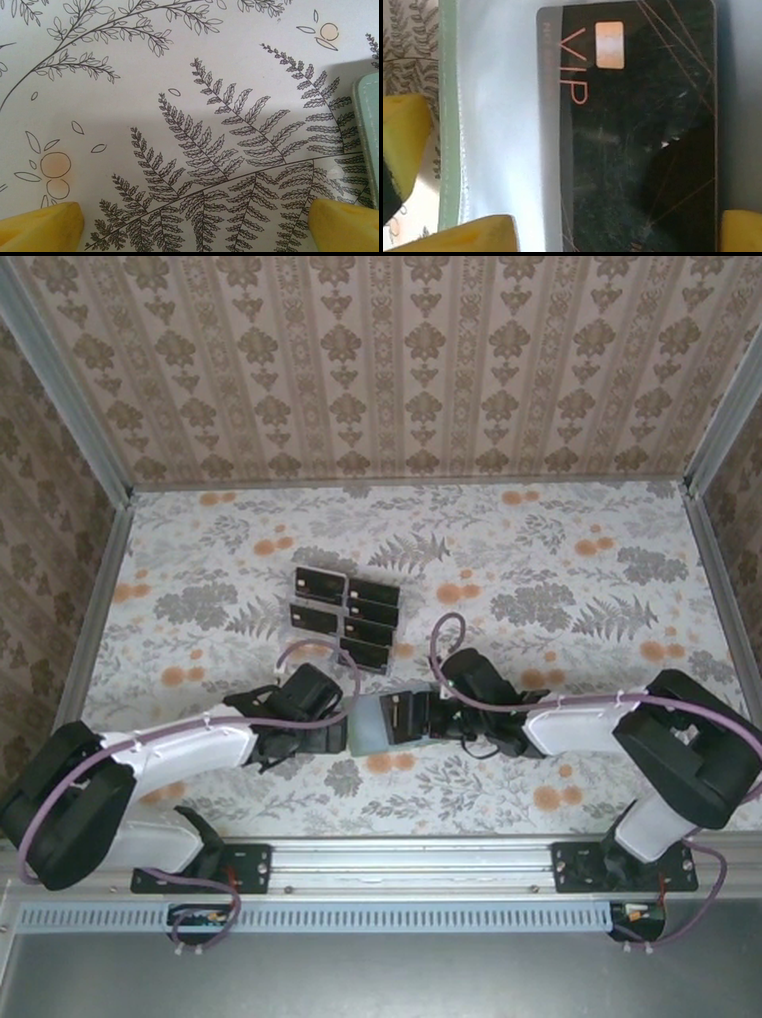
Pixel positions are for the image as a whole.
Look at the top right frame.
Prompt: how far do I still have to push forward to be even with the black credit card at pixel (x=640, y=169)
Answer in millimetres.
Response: 12 mm

